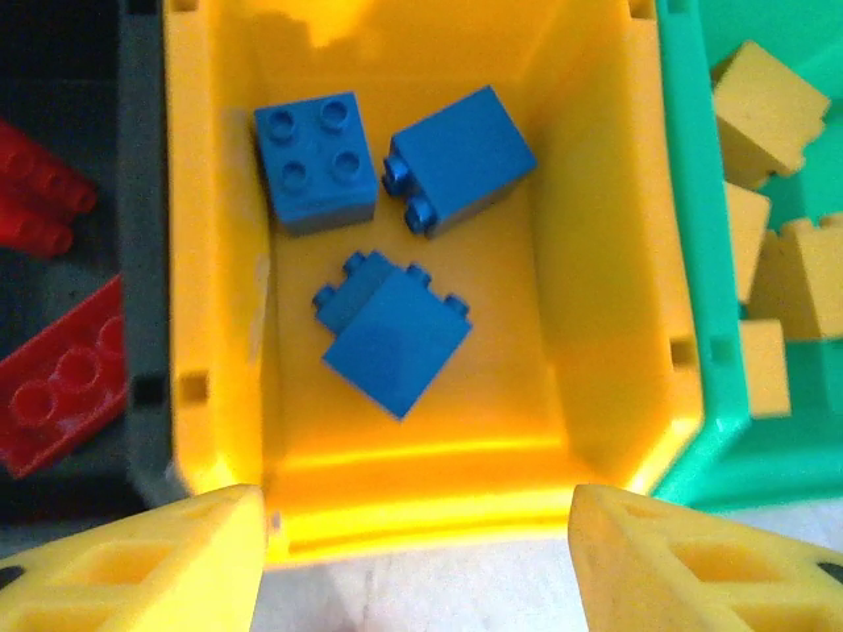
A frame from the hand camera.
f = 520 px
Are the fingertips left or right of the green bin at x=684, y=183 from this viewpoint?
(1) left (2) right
(1) left
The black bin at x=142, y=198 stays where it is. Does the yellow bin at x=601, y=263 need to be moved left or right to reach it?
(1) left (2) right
(1) left
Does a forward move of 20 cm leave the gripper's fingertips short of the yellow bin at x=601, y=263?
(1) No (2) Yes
(1) No
